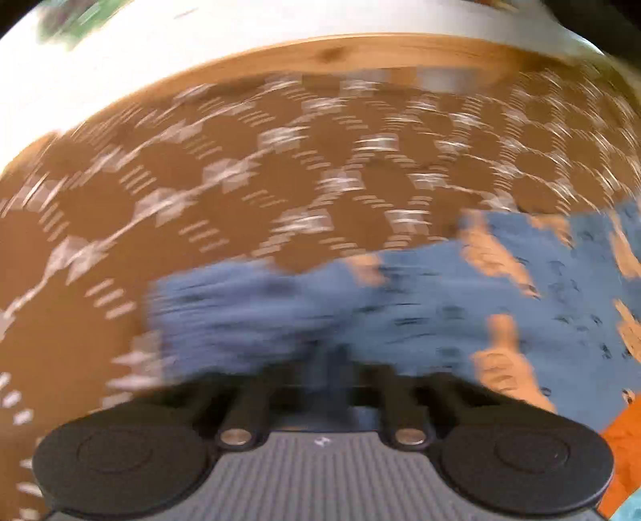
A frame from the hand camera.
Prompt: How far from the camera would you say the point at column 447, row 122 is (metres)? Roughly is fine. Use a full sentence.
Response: Relative to the camera, the point at column 447, row 122 sits at a depth of 0.33 metres.

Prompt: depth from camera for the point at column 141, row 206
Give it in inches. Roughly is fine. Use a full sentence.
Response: The distance from the camera to the point at column 141, row 206 is 7 inches.

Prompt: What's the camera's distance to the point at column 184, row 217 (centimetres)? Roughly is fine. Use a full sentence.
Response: The distance from the camera to the point at column 184, row 217 is 19 centimetres.

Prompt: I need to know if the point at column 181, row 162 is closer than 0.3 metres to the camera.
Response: yep

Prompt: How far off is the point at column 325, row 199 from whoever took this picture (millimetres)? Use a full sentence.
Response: The distance between the lens and the point at column 325, row 199 is 255 millimetres.

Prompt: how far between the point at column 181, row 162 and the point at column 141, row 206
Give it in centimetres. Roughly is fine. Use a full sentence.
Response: Between the point at column 181, row 162 and the point at column 141, row 206, the distance is 7 centimetres.

